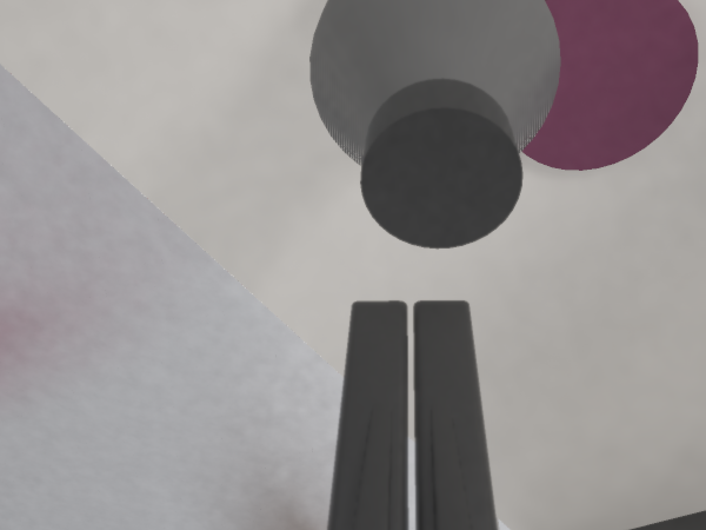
Is the gap between the camera and the bottle @ 435,127 smaller than 7 centimetres?
No
Is the gap between the camera and the coaster @ 614,72 smaller than 54 centimetres?
Yes
Is the gap between the camera and point 268,0 smaller than 40 centimetres?
Yes
Is the gap between the camera and point 613,372 smaller than 20 centimetres?
No
Is the gap between the camera and point 110,193 smaller than 60 centimetres?
No
Is the gap between the camera and point 302,77 smaller than 10 centimetres?
No
